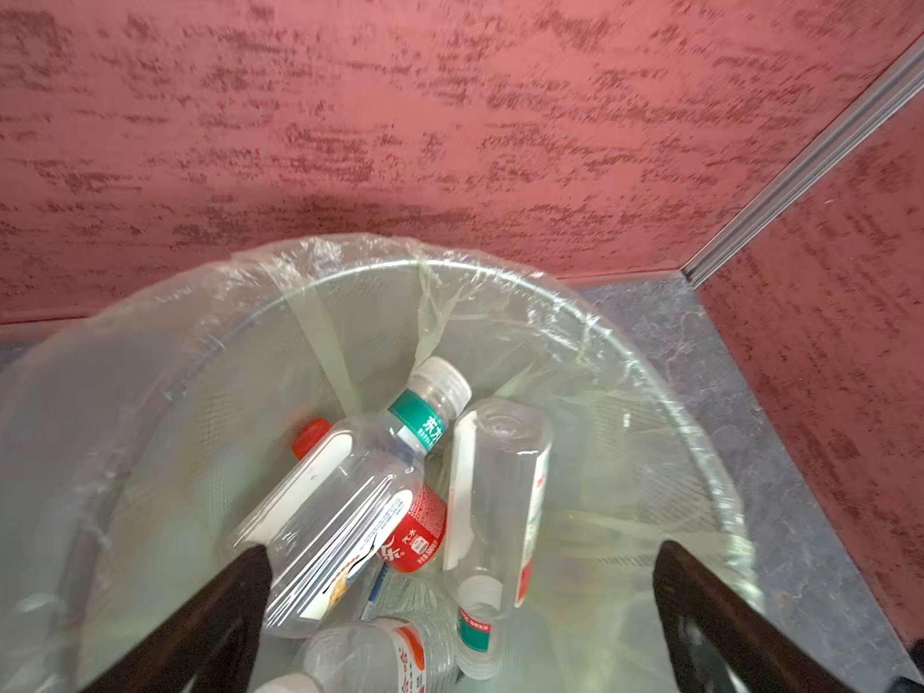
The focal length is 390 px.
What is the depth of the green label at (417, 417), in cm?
26.7
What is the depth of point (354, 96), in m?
0.315
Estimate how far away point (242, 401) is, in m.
0.193
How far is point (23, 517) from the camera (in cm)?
11.4
